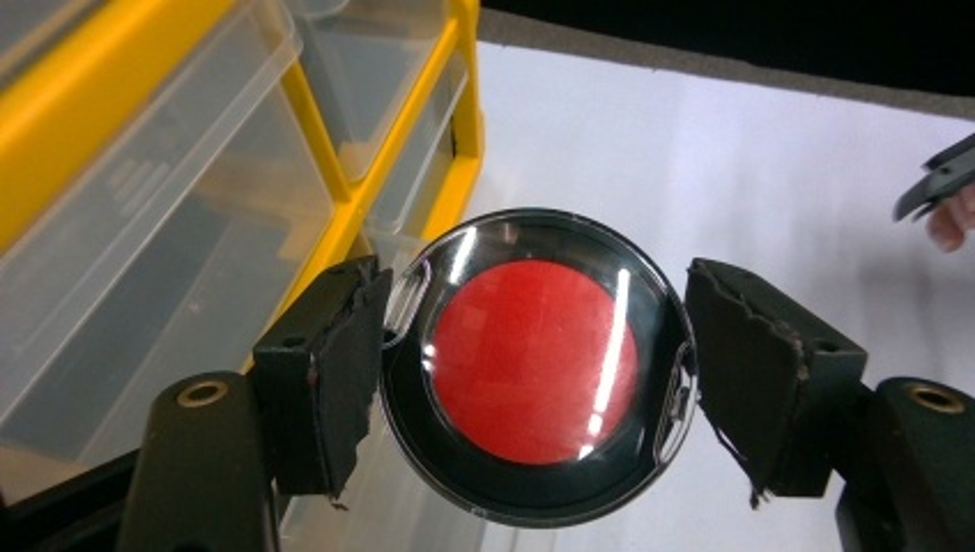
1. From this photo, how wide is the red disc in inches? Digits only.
1.3
